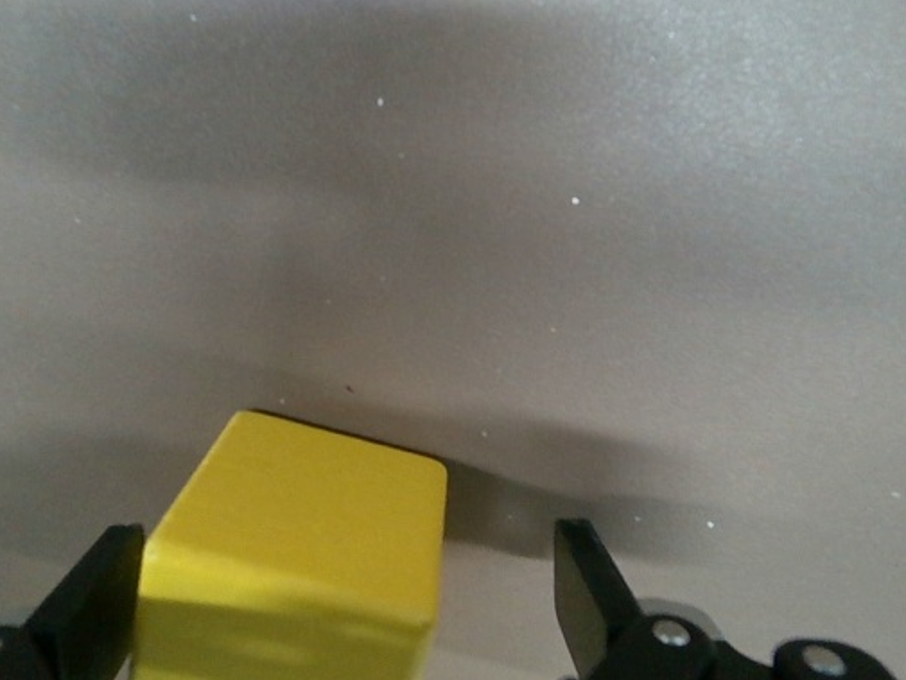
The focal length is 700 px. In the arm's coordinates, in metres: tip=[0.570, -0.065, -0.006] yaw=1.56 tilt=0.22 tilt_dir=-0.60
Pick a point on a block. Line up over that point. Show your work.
Block: at (291, 589)
Where the gripper would land: (351, 535)
Offset right in the image ≈ -0.003 m
Offset up in the image ≈ 0.020 m (measured in the arm's xy plane; from this camera angle, the point appears below the landing spot)
Image right, in the arm's axes = (cos(yaw), sin(yaw)) = (cos(1.56), sin(1.56)) = (0.011, 1.000)
Image up, in the arm's axes = (-sin(yaw), cos(yaw)) = (-1.000, 0.011)
Move = offset right × image right + offset up × image up = -0.003 × (0.011, 1.000) + 0.020 × (-1.000, 0.011) = (-0.020, -0.003) m
Goal = tip + move = (0.570, -0.065) + (-0.020, -0.003) = (0.550, -0.068) m
Length of the move = √((-0.020)² + (-0.003)²) = 0.02022 m
Already lined up (within 0.02 m)? 0.02022 ≥ 0.02, so no
